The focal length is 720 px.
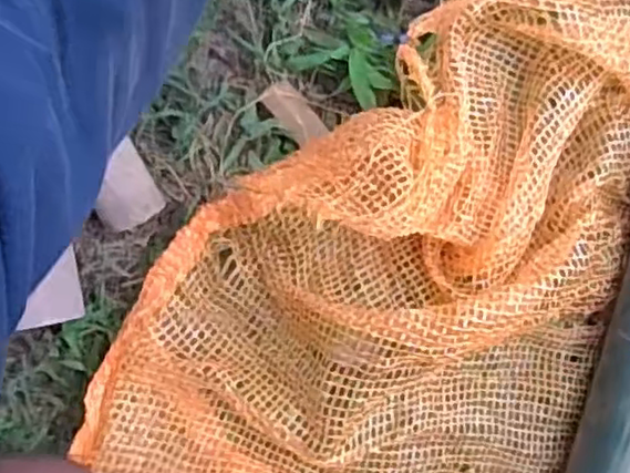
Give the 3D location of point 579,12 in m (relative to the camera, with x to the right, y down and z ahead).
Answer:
(0.183, -0.153, 0.488)

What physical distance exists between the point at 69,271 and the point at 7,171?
33.2 centimetres

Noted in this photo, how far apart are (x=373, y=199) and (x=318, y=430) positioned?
16.1 cm

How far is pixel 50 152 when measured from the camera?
0.245 meters

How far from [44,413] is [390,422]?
0.258 m

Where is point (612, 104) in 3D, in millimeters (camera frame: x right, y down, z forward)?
(227, -99, 529)

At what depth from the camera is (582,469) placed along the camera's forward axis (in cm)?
50.4

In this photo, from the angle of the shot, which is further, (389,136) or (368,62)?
(368,62)

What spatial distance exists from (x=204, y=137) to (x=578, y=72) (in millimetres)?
277

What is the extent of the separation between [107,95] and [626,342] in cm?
39.1

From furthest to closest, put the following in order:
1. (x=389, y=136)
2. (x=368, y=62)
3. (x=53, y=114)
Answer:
(x=368, y=62) → (x=389, y=136) → (x=53, y=114)

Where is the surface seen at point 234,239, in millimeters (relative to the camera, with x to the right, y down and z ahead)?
(-54, 4, 521)

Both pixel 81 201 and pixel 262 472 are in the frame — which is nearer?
pixel 81 201

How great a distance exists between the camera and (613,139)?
1.675ft

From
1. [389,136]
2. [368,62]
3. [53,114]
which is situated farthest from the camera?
[368,62]

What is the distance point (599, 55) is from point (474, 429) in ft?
0.931

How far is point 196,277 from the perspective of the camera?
523mm

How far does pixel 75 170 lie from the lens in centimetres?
26.7

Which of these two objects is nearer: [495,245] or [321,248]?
[495,245]

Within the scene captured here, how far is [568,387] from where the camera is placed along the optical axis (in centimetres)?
53.0

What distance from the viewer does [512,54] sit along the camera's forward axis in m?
0.527

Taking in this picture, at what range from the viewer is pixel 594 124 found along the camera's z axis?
520 millimetres

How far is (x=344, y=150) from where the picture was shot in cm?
46.2
